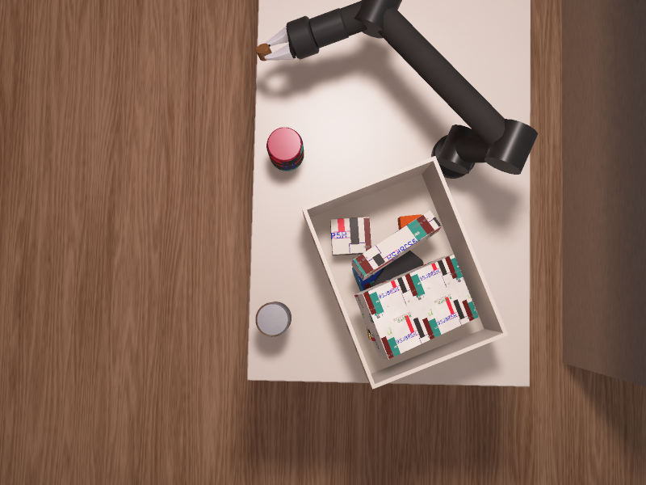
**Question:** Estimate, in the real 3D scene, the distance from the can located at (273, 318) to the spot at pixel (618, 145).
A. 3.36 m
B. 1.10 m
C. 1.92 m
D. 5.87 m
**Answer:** B. 1.10 m

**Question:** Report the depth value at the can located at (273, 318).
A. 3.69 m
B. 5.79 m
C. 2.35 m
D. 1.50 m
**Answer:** D. 1.50 m

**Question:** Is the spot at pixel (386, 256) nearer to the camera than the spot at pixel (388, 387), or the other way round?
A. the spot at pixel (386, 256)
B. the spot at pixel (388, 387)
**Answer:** A. the spot at pixel (386, 256)

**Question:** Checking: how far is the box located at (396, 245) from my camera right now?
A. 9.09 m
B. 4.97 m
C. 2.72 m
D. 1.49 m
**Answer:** D. 1.49 m

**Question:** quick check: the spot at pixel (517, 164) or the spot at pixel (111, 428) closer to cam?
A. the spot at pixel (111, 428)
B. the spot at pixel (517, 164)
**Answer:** B. the spot at pixel (517, 164)

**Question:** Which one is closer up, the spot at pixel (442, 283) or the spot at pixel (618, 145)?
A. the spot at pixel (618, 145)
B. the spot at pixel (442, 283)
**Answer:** B. the spot at pixel (442, 283)

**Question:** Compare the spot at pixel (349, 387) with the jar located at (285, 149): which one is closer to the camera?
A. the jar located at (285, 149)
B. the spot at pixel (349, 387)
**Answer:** A. the jar located at (285, 149)

